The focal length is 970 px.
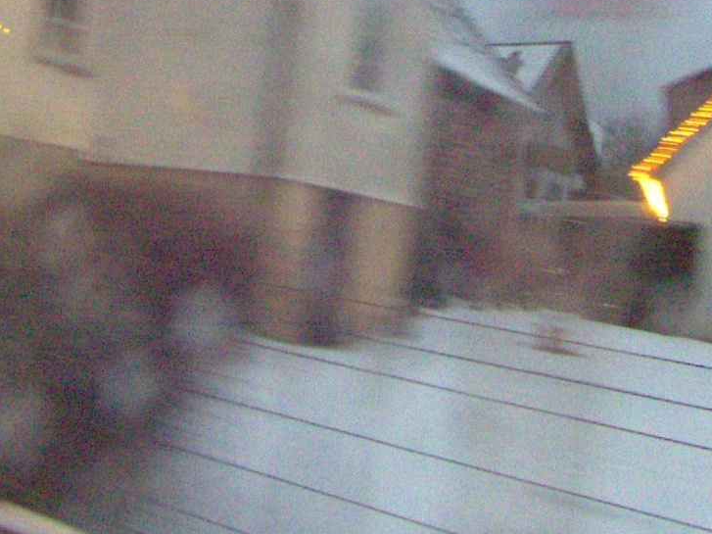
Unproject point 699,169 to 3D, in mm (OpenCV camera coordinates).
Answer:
(7734, -2138, 22486)

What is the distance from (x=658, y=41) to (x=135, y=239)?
6.73ft

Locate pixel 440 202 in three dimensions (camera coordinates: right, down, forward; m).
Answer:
(1.71, -1.30, 20.17)

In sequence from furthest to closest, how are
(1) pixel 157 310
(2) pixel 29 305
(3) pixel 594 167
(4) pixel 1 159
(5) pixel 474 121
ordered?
(5) pixel 474 121 > (4) pixel 1 159 > (2) pixel 29 305 > (1) pixel 157 310 > (3) pixel 594 167

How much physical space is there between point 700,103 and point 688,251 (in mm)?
3952

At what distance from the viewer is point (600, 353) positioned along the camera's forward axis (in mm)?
2723

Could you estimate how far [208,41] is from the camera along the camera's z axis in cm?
1064

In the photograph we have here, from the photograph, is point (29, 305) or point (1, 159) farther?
point (1, 159)

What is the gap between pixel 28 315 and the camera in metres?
3.86

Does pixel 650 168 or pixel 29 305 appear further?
pixel 650 168

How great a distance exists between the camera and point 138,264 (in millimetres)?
3656

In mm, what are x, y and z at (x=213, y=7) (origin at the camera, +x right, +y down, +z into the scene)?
(-1611, -2794, 10586)

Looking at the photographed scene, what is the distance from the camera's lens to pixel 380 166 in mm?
11717

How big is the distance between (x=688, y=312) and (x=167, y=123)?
13272mm

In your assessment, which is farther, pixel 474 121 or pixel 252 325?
pixel 474 121

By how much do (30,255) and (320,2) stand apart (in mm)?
6862

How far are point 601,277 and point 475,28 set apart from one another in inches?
863

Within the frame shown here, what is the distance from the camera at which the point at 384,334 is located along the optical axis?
40.3 ft

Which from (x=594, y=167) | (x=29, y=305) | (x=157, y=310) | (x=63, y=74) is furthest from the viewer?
(x=63, y=74)

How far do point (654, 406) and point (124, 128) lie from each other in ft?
21.2

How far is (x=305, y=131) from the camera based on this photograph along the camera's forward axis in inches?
402

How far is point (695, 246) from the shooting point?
20323 mm

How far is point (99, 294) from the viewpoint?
12.2ft
